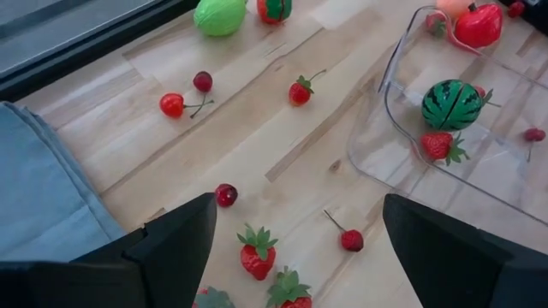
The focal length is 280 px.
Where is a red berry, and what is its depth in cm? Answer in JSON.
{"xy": [225, 192], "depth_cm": 26.7}
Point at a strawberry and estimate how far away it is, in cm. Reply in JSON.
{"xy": [258, 253], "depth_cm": 23.9}
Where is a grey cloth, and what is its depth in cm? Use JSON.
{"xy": [57, 223], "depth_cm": 23.7}
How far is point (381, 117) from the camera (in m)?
0.354
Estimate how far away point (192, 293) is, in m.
0.083
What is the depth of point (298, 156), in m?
0.313
